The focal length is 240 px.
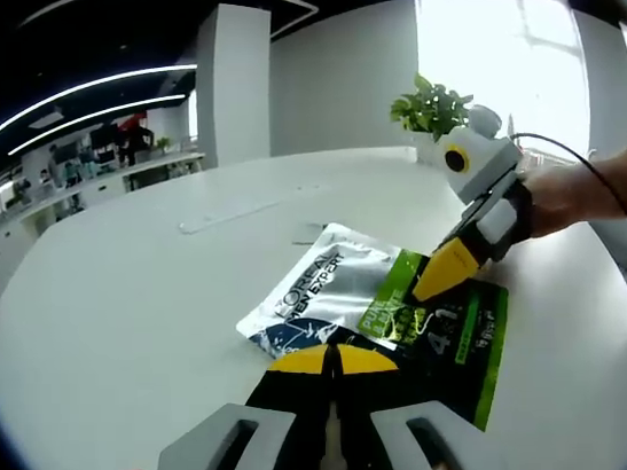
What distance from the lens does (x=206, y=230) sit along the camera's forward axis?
0.323 m

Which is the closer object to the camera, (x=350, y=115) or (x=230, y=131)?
(x=230, y=131)

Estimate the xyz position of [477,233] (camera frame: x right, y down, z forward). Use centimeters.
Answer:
(11.2, -0.1, 13.9)

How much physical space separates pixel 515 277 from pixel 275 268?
24.9 cm

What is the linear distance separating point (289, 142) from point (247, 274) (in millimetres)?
3485

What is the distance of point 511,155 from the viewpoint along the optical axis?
152 mm

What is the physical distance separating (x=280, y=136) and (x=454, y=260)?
12.258ft

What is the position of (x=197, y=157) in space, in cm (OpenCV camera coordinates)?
(-116.3, -76.4, 214.1)

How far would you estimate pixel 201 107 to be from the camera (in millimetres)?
2324

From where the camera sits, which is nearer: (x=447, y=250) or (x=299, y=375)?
(x=299, y=375)

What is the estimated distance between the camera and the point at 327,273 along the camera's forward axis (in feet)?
0.552

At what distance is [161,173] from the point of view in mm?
2249

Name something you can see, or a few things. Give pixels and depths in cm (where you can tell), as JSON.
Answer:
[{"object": "flat clear strip", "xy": [243, 212]}, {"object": "potted plant", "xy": [432, 112], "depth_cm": 72.5}, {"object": "white table", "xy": [123, 324]}, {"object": "silver sachet", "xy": [318, 284], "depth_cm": 16.4}]

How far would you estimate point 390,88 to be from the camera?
6.928 ft

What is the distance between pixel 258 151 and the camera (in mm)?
2665

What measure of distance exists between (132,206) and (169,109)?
5.827 m

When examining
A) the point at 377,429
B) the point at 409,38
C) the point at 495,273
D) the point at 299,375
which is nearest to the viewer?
the point at 377,429

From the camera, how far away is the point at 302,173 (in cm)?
65.7
